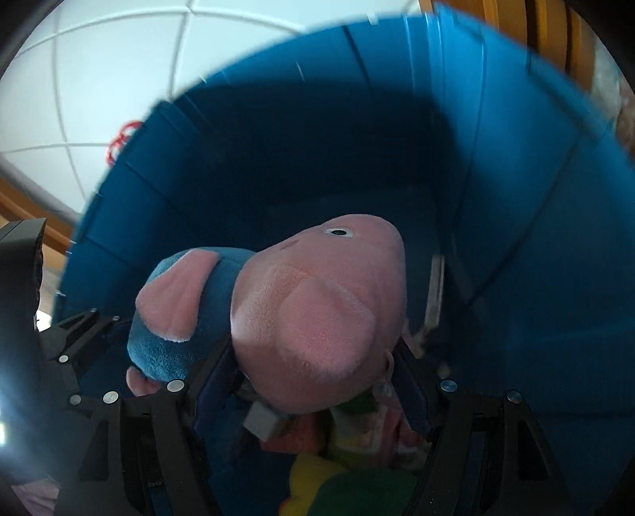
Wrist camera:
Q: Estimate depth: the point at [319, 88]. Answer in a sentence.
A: The point at [319, 88] lies at roughly 9.4 in from the camera.
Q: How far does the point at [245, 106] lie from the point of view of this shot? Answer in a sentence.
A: In this image, the depth of the point at [245, 106] is roughly 10.6 in.
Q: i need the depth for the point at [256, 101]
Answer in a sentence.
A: From the lens, the point at [256, 101] is about 10.2 in away.
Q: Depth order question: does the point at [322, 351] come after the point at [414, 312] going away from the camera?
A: no
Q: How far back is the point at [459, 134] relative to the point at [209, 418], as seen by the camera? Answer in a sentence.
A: Seen from the camera, the point at [459, 134] lies further off than the point at [209, 418] by about 3.8 in.
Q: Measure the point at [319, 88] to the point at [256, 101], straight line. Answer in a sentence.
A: A string stretched from the point at [319, 88] to the point at [256, 101] would measure 3.3 in.
